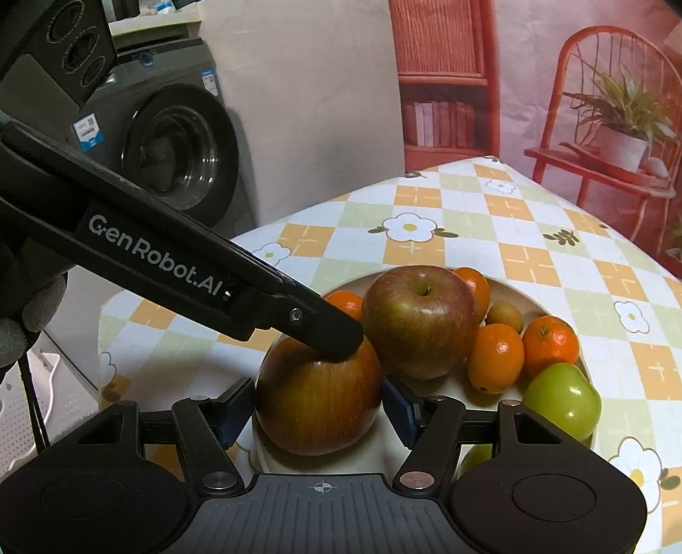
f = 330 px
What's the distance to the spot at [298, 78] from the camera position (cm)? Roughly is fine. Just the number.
94

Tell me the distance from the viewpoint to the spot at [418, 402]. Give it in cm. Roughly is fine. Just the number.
10

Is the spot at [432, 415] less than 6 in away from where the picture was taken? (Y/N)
Y.

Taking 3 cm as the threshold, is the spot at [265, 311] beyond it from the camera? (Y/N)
Y.

